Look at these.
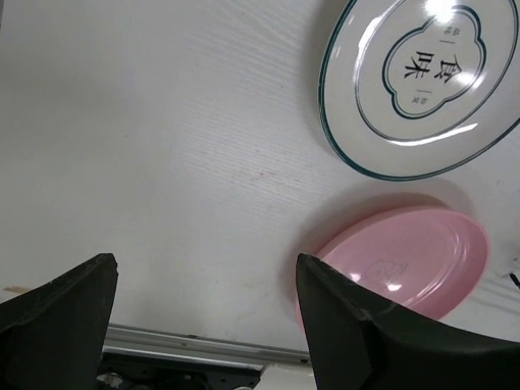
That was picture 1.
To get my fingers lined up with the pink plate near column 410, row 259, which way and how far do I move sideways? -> The left/right gap between the gripper fingers and the pink plate near column 410, row 259 measures 20.5 centimeters right.
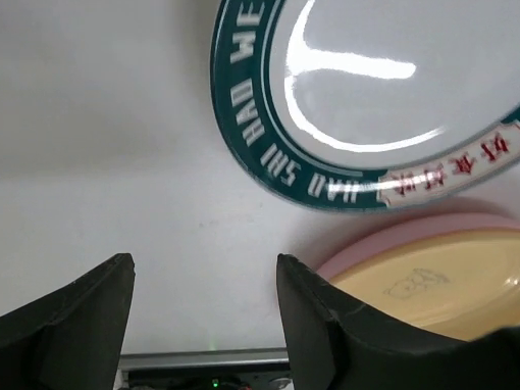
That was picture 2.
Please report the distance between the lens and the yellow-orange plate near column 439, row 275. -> The camera is separated from the yellow-orange plate near column 439, row 275 by 31.1 centimeters.
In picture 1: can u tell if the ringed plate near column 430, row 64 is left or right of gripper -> Aligning the TCP with the ringed plate near column 430, row 64 requires a shift to the right.
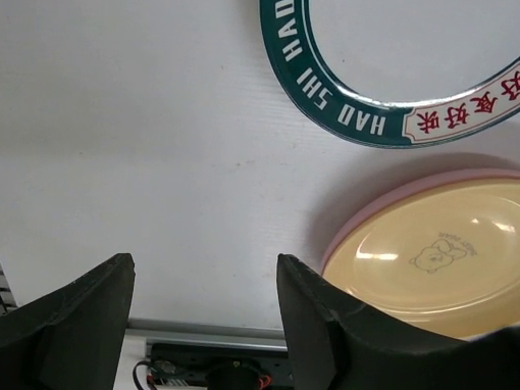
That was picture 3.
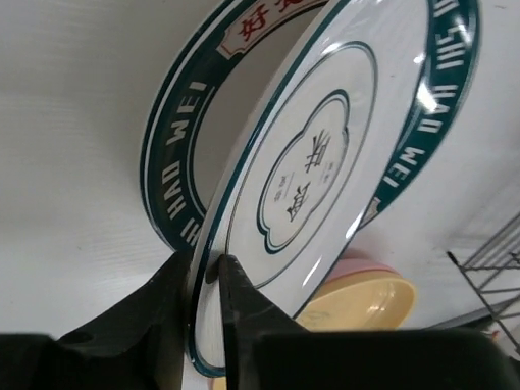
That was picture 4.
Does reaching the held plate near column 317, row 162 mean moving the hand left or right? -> To grasp the held plate near column 317, row 162, the jaws have to slide right.
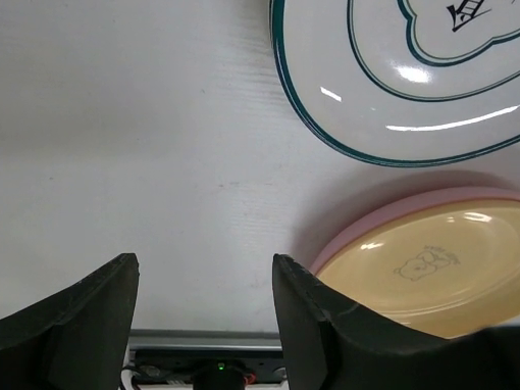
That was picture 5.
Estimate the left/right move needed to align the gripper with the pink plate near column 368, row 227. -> The left/right gap between the gripper fingers and the pink plate near column 368, row 227 measures 10.7 centimeters right.
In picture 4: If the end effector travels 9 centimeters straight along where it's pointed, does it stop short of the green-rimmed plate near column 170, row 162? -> No.
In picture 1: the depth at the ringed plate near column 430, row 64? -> The distance between the lens and the ringed plate near column 430, row 64 is 27.9 centimeters.
